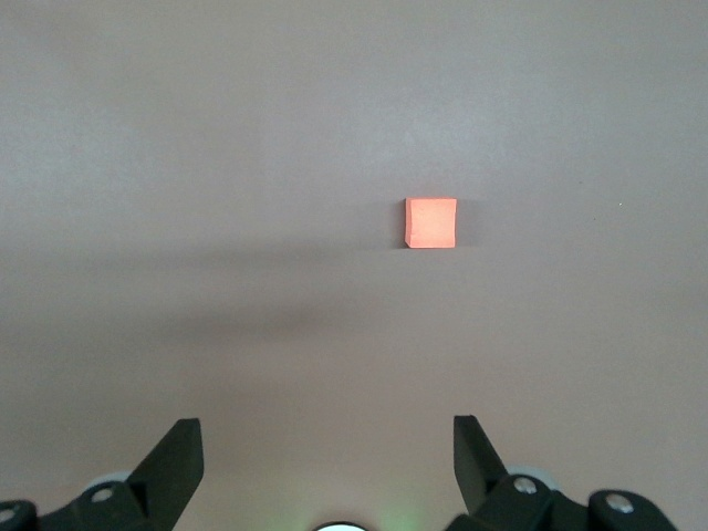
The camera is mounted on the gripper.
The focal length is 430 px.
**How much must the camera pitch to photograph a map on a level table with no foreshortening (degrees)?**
about 12°

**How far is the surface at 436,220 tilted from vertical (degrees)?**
about 87°

